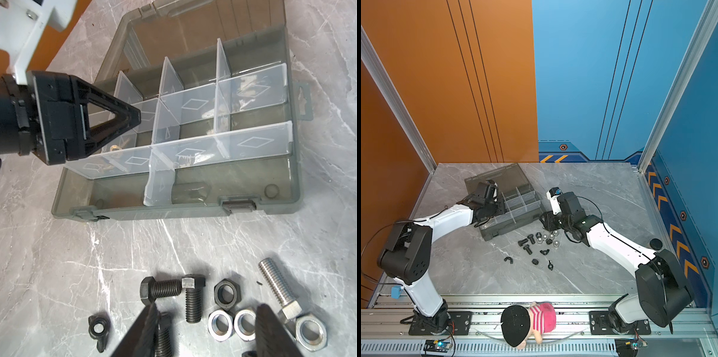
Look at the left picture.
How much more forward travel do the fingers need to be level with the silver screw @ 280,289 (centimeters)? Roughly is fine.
8
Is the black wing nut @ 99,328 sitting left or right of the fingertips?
left
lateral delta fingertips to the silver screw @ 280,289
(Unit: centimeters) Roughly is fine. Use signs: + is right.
+7
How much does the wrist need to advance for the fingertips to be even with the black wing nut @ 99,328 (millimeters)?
107
